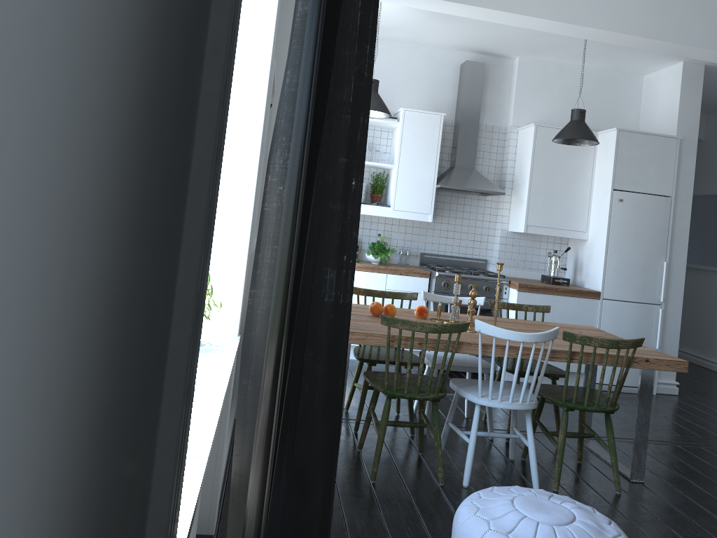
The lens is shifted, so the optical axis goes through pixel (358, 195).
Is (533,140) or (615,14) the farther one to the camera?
(533,140)

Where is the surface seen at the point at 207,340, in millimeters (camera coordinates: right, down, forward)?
(-563, 540, 2301)

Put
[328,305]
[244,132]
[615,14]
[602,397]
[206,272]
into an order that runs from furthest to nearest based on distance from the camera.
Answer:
[615,14] → [602,397] → [244,132] → [206,272] → [328,305]

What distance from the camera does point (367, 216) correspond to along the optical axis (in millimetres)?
6133

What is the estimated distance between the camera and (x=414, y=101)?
20.4ft

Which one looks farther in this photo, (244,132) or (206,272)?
(244,132)

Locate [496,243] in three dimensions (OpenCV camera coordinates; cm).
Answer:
(140, 49, 625)

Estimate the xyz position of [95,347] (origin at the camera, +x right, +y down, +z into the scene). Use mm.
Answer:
(-178, 102, 416)

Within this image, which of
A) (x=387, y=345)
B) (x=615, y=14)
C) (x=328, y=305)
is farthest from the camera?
(x=615, y=14)

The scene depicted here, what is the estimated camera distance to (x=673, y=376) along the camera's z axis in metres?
5.71

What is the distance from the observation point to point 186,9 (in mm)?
608

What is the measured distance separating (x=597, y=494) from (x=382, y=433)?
1.18 m

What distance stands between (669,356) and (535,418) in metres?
0.83

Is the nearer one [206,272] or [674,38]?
[206,272]

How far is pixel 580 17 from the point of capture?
13.4 feet

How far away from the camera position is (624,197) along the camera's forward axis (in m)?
5.59

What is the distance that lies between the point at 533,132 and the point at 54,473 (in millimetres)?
5845

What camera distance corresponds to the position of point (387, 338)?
3071mm

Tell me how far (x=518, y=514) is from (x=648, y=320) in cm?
416

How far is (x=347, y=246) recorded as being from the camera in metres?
0.50

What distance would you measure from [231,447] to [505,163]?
4.03m

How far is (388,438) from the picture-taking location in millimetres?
3679

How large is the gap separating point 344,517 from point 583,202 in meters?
4.13
